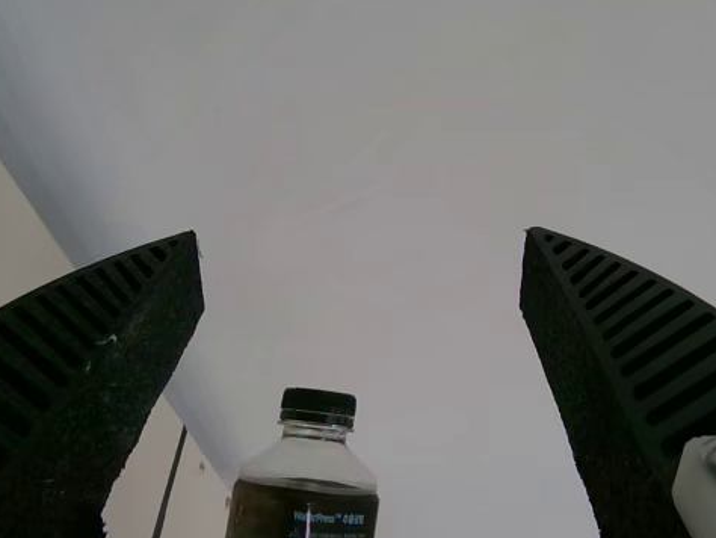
<question>How far does the camera sit from the spot at pixel (437, 216)? [mm]</question>
<answer>Approximately 559 mm</answer>
<question>What distance is the spot at pixel (506, 402) from the camera at? [mm]</question>
<answer>Approximately 745 mm</answer>
<question>From the camera, how far is the spot at pixel (257, 95)? [mm]</question>
<answer>Approximately 492 mm</answer>
<question>Nearer to camera: the spot at pixel (680, 213), or the spot at pixel (382, 381)?</question>
<answer>The spot at pixel (680, 213)</answer>
